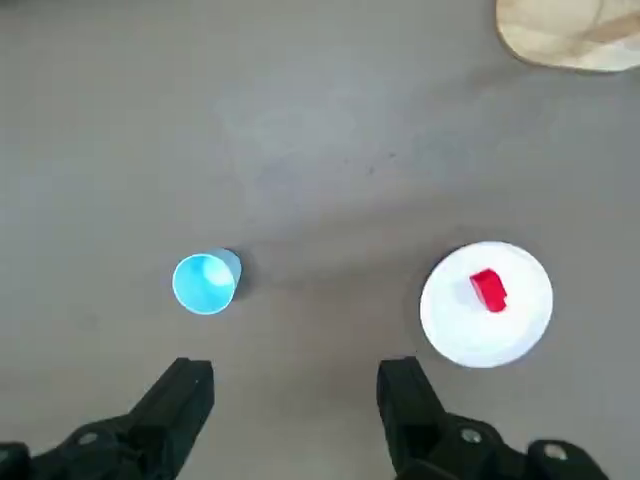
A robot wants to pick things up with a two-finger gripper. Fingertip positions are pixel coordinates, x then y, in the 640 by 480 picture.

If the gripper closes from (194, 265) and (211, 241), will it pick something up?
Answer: No

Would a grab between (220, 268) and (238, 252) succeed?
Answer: Yes

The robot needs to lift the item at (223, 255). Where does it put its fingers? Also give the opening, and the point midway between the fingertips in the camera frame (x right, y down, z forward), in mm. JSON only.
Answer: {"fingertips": [[217, 274], [246, 251]], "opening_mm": 50, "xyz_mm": [-118, 25, 506]}

